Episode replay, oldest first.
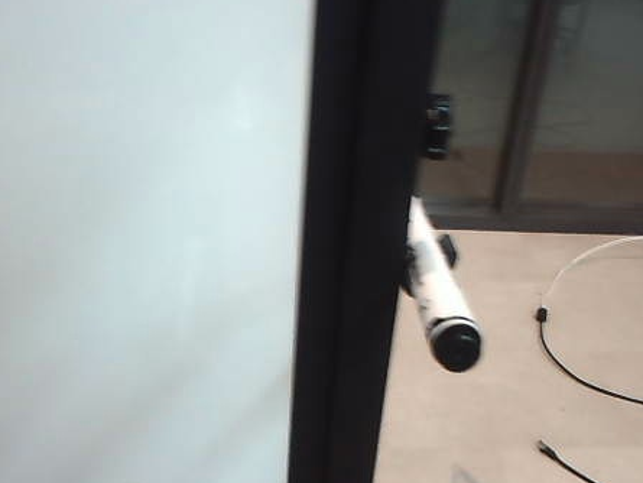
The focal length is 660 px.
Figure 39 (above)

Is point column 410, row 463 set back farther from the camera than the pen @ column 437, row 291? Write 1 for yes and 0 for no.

1

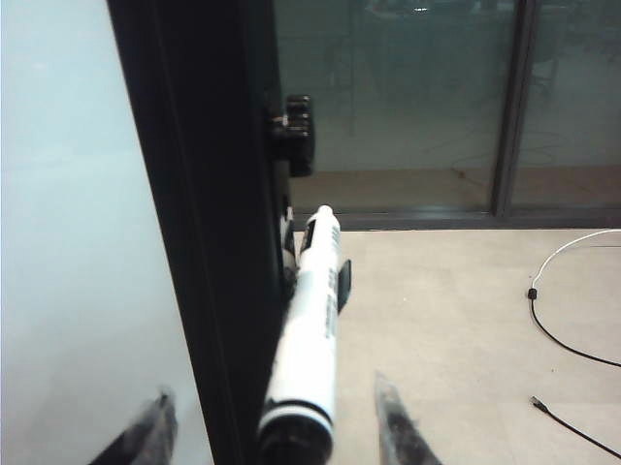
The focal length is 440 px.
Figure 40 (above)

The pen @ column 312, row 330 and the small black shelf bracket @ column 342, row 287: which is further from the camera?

The small black shelf bracket, I'd say.

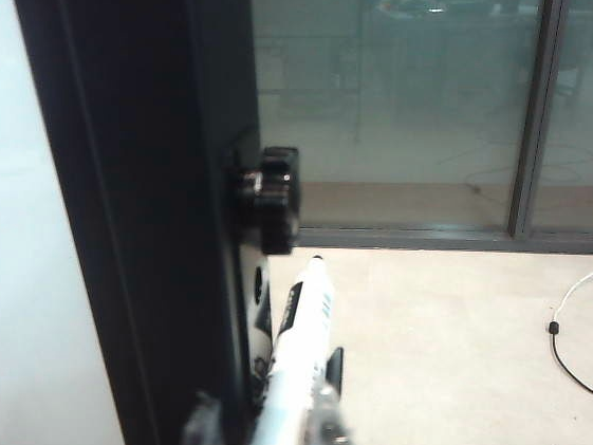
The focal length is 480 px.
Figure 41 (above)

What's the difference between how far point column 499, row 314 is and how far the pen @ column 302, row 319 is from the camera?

About 1.357m.

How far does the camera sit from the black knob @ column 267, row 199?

Looks like 0.093m.

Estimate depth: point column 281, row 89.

It's about 1.656m away.

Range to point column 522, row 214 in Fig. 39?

Somewhere near 2.062m.

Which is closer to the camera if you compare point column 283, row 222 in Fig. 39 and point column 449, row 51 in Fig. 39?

Point column 283, row 222 in Fig. 39, by the look of it.

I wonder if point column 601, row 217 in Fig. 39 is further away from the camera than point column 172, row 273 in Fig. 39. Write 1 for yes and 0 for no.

1

